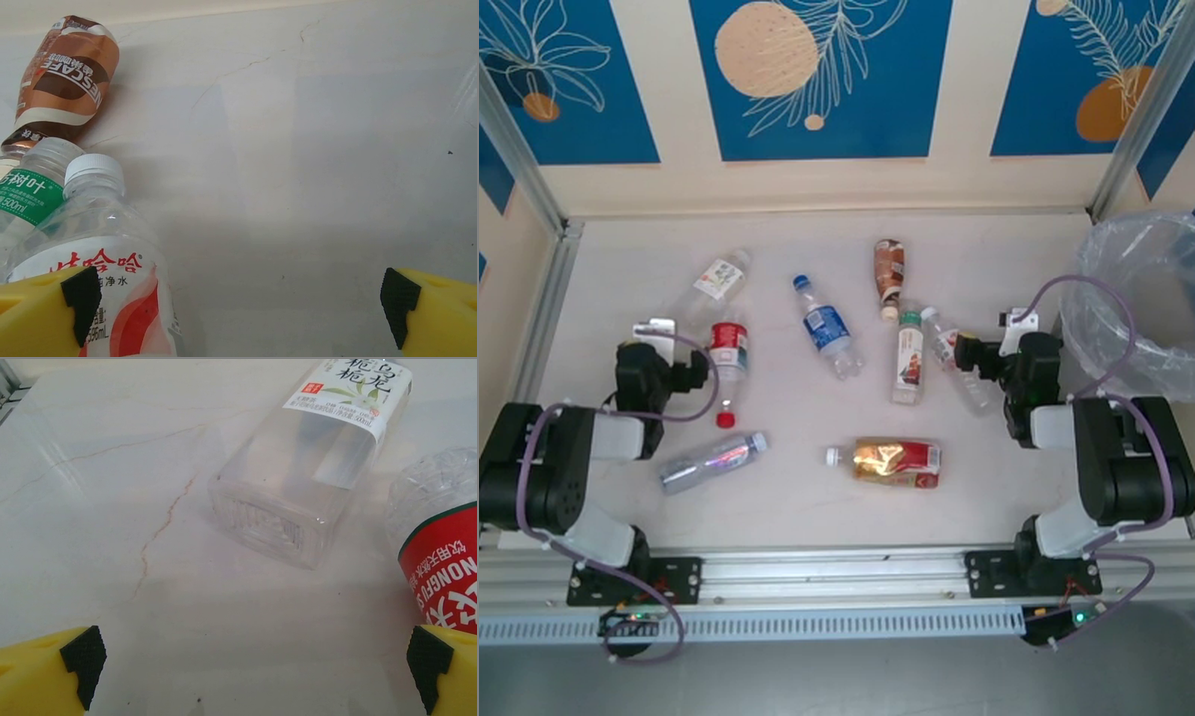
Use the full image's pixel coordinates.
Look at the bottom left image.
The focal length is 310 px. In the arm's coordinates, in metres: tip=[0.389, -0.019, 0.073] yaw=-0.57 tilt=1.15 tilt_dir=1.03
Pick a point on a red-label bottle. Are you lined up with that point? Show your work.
Red-label bottle: at (456, 550)
Going straight down, the gripper lands at: (264, 688)
Offset right in the picture ≈ 0.074 m
Offset up in the picture ≈ 0.031 m
Picture right, in the arm's axes = (cos(yaw), sin(yaw)) = (cos(-0.57), sin(-0.57)) = (0.842, -0.540)
Picture up, in the arm's axes = (-sin(yaw), cos(yaw)) = (0.540, 0.842)
Move = offset right · picture right + offset up · picture up = 0.074 · (0.842, -0.540) + 0.031 · (0.540, 0.842) = (0.079, -0.014) m
Target = tip + move = (0.389, -0.019) + (0.079, -0.014) = (0.468, -0.033) m
Length of the move = √(0.079² + (-0.014)²) = 0.080 m
Lined up (within 0.02 m)? 0.080 ≥ 0.02, so no
